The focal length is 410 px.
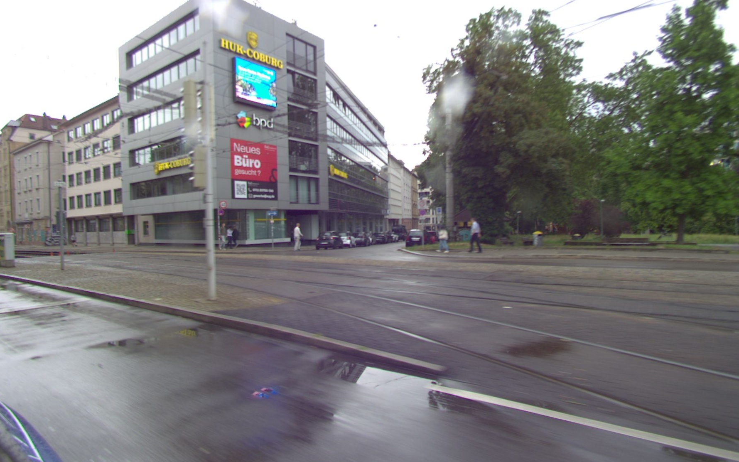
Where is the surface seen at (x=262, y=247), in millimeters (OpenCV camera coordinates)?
(-8843, 1339, 33747)

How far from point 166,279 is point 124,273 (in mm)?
4237

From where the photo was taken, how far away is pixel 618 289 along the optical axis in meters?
10.8

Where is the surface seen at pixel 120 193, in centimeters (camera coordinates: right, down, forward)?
(-2868, -415, 4655)

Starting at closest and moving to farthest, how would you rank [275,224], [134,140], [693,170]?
[693,170] < [275,224] < [134,140]

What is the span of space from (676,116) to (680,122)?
0.61 m

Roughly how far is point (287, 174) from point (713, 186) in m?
28.1

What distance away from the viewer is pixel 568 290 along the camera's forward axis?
11149mm

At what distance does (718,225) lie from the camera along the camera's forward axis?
73.5 m

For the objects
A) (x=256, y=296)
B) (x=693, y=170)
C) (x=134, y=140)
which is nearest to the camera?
(x=256, y=296)

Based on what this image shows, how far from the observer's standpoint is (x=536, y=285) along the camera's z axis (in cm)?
1197

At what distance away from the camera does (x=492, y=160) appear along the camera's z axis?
1133 inches

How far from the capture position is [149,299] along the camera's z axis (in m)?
9.42

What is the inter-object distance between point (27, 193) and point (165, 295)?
2765 inches

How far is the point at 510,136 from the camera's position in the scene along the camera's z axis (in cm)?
2624

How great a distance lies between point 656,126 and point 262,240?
27.2 meters

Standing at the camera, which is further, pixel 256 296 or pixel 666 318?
pixel 256 296

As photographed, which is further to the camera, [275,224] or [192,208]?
[275,224]

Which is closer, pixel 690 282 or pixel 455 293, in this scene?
pixel 455 293

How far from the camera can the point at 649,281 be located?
11852 millimetres

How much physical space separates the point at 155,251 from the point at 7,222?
160ft

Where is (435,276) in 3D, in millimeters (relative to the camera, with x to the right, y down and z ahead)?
(2188, 1497, 14028)

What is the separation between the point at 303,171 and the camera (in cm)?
3796
